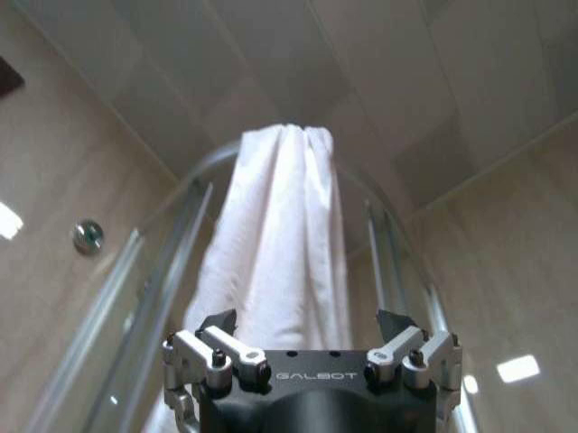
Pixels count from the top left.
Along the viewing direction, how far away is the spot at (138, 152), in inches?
52.5 inches from the camera.
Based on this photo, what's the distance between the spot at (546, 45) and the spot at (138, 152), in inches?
It comes to 64.7 inches.
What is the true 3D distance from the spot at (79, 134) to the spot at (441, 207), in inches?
61.1 inches
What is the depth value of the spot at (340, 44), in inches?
The depth is 43.1 inches.
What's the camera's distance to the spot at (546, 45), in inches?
Roughly 40.4 inches from the viewpoint.
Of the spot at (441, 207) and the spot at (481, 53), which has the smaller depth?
Pretty sure it's the spot at (481, 53).
